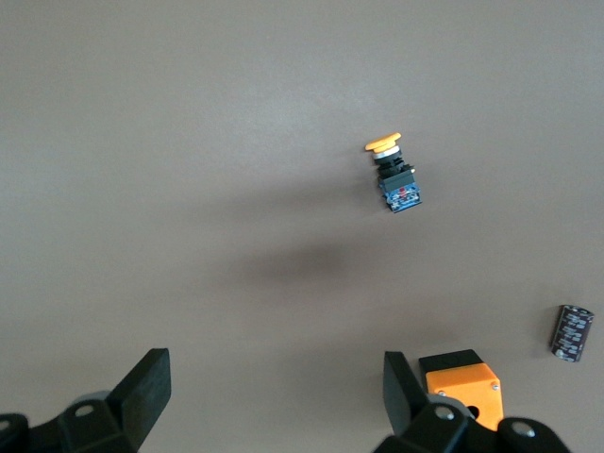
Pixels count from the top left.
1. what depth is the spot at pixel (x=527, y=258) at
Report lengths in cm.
The camera is 43.4 cm from the spot at pixel (x=527, y=258).
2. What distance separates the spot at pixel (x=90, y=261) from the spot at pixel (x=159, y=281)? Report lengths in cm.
8.6 cm or so.
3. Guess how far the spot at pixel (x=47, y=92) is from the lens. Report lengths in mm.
It's 399 mm away.
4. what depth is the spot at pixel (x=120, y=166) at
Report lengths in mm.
That's 415 mm.
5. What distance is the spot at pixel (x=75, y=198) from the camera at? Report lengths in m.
About 0.424 m.
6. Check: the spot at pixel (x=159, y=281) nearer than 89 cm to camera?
Yes
